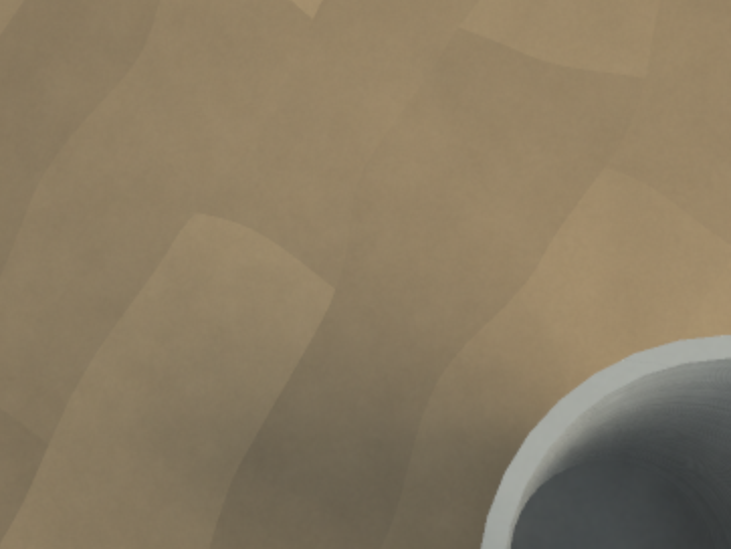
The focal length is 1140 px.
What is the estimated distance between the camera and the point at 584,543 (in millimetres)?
248

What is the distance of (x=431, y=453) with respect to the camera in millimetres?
256

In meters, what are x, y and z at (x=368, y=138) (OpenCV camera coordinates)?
(0.001, -0.032, 0.270)

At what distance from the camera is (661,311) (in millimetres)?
261

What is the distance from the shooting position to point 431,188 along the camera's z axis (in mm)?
267

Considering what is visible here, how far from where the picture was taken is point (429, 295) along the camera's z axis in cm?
26.3

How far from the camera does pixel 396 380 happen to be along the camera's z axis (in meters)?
0.259

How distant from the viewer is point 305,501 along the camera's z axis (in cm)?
25.5

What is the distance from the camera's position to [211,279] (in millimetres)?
265

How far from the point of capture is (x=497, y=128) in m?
0.270
